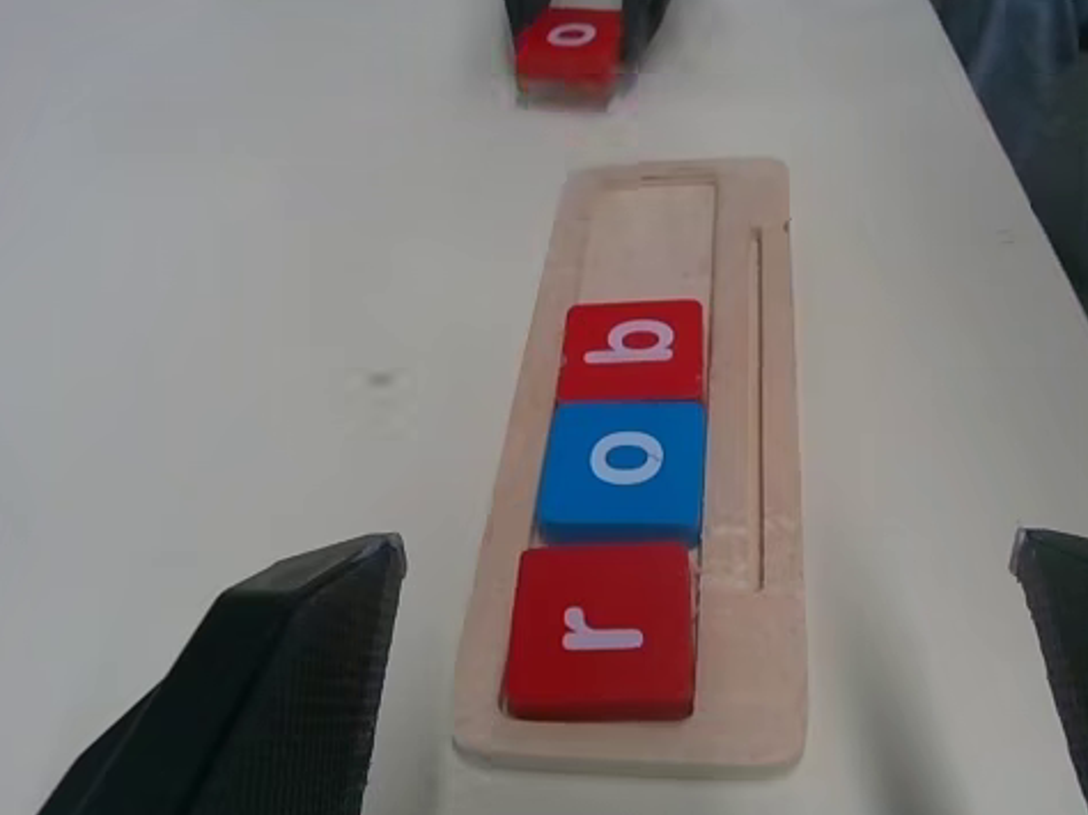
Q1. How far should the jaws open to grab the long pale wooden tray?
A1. 5.8 cm

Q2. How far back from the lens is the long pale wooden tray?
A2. 22.1 cm

